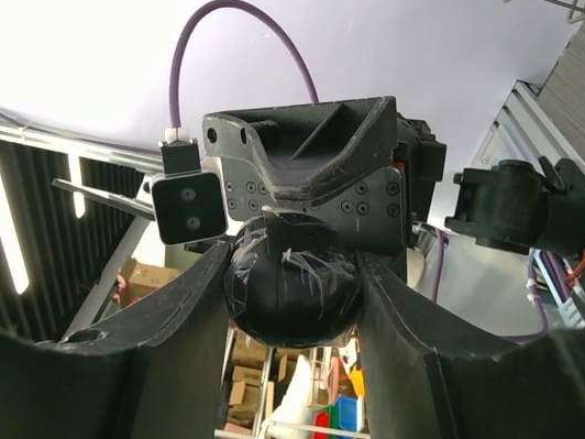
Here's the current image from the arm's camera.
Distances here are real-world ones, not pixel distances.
<question>how far the spot at (x=246, y=29) from the spot at (x=357, y=261)
Tell me briefly.</question>
<answer>It's about 0.609 meters.</answer>
<question>how far the spot at (x=367, y=342) from the spot at (x=47, y=176)
Tell me briefly.</question>
<answer>It's about 3.898 meters.</answer>
<question>how far the spot at (x=558, y=156) from the spot at (x=366, y=269)
Tell me briefly.</question>
<answer>It's about 0.517 meters.</answer>
<question>Which sits further from the lens, the spot at (x=357, y=261) or the spot at (x=246, y=29)? Tell me briefly.</question>
<answer>Farther: the spot at (x=246, y=29)</answer>
<question>From the camera's point of view, is the spot at (x=416, y=39) more than 0.3 meters away? Yes or no?</question>
<answer>yes</answer>
